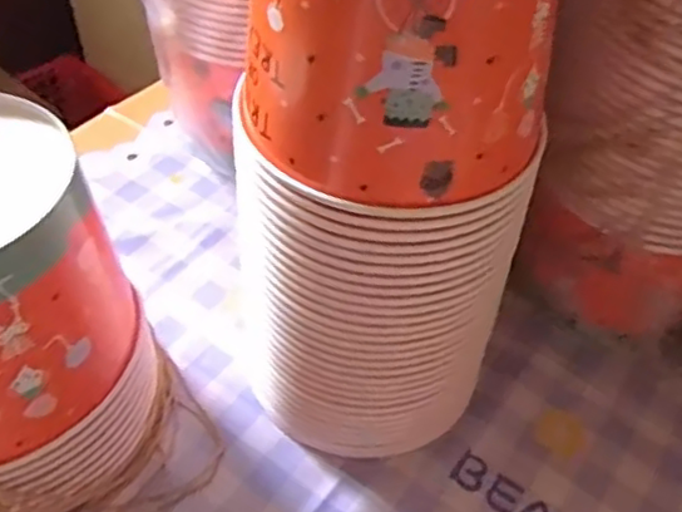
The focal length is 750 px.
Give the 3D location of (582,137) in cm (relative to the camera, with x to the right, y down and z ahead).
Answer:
(15.2, -7.4, 44.9)

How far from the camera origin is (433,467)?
0.51 m

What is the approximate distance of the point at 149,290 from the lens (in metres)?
0.59

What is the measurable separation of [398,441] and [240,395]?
11.3 cm

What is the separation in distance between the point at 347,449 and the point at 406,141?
24.5cm

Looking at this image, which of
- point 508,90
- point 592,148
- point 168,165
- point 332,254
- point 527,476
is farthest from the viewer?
point 168,165

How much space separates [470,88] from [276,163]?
101mm

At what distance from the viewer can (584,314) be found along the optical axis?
1.739 ft

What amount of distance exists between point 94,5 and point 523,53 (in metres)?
0.99

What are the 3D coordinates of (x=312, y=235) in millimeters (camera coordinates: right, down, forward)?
(-12, -11, 370)

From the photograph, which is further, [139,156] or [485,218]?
[139,156]

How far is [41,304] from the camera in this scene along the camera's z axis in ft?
1.25

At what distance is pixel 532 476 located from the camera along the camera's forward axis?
507 millimetres

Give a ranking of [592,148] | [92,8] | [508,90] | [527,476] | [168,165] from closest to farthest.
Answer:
[508,90], [592,148], [527,476], [168,165], [92,8]

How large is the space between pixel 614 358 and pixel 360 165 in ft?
1.06

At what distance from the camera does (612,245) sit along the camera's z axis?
0.47 meters

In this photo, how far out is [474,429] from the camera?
0.53m

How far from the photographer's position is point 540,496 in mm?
496

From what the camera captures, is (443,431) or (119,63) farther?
(119,63)

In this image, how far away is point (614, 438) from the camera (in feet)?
1.73

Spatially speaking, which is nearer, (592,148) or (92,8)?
(592,148)

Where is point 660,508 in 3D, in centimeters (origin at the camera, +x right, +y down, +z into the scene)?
(21.2, 16.4, 49.8)

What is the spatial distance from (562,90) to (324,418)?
24.8cm
